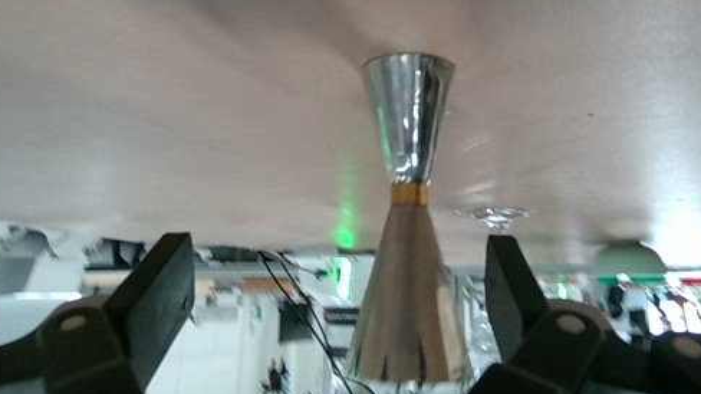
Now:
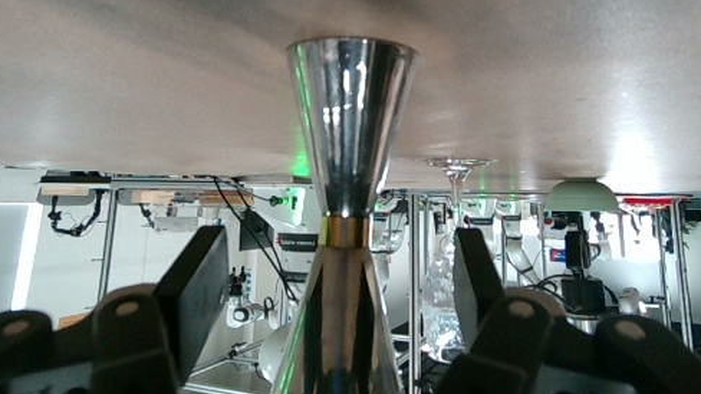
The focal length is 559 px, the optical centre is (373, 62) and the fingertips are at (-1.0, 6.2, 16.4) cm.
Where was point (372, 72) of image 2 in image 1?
[423, 78]
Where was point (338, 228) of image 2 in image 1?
[403, 197]
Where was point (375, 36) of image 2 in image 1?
[423, 51]
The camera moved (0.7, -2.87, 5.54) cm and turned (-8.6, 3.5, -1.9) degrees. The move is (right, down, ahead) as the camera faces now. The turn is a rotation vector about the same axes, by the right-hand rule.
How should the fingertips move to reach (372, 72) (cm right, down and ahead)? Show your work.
Match in image 1: (423, 78)
Lens distortion: small
Without the rotation = (423, 78) rotated by (8.6, -3.5, 1.9) degrees = (390, -5)
Parallax in y = -5 − 72 = -77 px
Pixels from centre = -5 − 62 = -67 px
Depth = (focal length × move down − pixels from centre × move ahead) ÷ parallax = (559 × (-2.87) − (-67) × 5.54) ÷ (-77) = (-1604.33 − (-371.18)) ÷ (-77) = -1233.15 ÷ (-77) = 16.0 cm
Right of the camera = (x − centre x) × depth ÷ focal length = (372 − 373) × 16.0 ÷ 559 = 0.0 cm
Down from the camera = (y − centre y) × depth ÷ focal length = (72 − 62) × 16.0 ÷ 559 = 0.3 cm
Offset = (right, down, depth) − fingertips = (0.0, 0.3, 16.0) − (-1.0, 6.2, 16.4) = (1.0, -5.9, -0.4) cm
Is that point where the fingertips would close? no
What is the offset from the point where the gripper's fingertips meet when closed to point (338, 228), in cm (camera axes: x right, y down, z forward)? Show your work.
Match in image 1: (403, 197)
Lens distortion: small
Without the rotation = (403, 197) rotated by (8.6, -3.5, 1.9) degrees = (365, 111)
Parallax in y = 111 − 228 = -117 px
Pixels from centre = 111 − 62 = 49 px
Depth = (focal length × move down − pixels from centre × move ahead) ÷ parallax = (559 × (-2.87) − 49 × 5.54) ÷ (-117) = (-1604.33 − 271.46) ÷ (-117) = -1875.79 ÷ (-117) = 16.0 cm
Right of the camera = (x − centre x) × depth ÷ focal length = (338 − 373) × 16.0 ÷ 559 = -1.0 cm
Down from the camera = (y − centre y) × depth ÷ focal length = (228 − 62) × 16.0 ÷ 559 = 4.8 cm
Offset = (right, down, depth) − fingertips = (-1.0, 4.8, 16.0) − (-1.0, 6.2, 16.4) = (0.0, -1.4, -0.4) cm
Is that point where the fingertips would close? maybe
